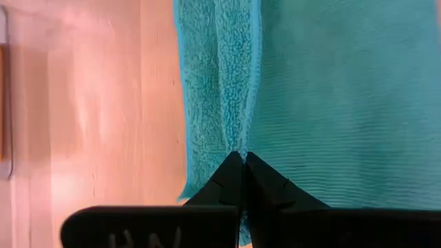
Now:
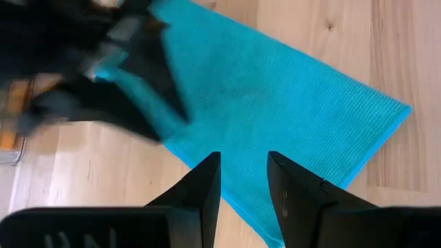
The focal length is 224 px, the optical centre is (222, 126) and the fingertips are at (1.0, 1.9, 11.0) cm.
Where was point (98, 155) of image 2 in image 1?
[100, 161]
